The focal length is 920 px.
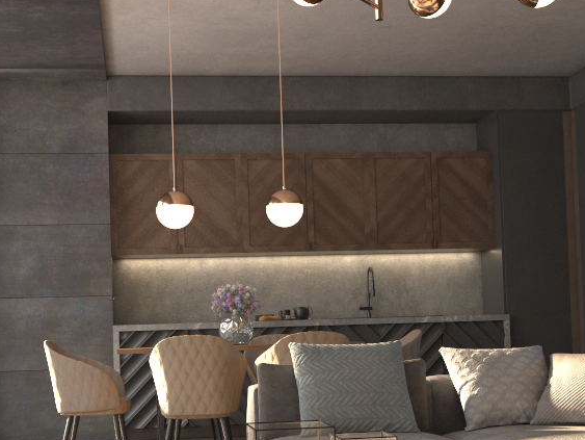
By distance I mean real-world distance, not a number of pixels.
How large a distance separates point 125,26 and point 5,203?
1.90 metres

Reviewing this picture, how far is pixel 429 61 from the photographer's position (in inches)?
309

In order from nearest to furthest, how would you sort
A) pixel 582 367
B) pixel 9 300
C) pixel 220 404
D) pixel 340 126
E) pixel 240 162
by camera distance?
pixel 582 367, pixel 220 404, pixel 9 300, pixel 240 162, pixel 340 126

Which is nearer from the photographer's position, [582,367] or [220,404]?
[582,367]

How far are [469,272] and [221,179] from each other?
2479mm

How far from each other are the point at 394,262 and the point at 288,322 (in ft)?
4.48

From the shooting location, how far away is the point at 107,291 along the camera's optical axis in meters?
7.54

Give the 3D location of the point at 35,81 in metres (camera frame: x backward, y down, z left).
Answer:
(-7.68, -1.15, 2.14)

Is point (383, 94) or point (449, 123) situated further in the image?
point (449, 123)

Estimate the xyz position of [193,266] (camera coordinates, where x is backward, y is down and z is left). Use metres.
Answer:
(-8.18, 0.42, 0.89)

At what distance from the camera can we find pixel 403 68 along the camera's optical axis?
7.99 metres

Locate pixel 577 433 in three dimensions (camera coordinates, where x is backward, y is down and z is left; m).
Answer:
(-3.75, 0.87, -1.16)

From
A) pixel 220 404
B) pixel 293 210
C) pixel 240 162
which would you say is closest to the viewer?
pixel 220 404

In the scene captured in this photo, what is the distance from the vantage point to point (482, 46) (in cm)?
751

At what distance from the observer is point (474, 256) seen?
28.4ft

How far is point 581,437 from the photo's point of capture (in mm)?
3668

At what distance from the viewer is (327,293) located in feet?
27.4

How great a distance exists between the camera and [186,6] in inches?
249

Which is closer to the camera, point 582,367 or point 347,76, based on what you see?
point 582,367

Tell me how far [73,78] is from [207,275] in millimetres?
2037

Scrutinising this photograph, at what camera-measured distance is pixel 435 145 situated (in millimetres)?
8718

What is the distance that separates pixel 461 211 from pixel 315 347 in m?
4.45

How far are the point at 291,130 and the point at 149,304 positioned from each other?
2.04m
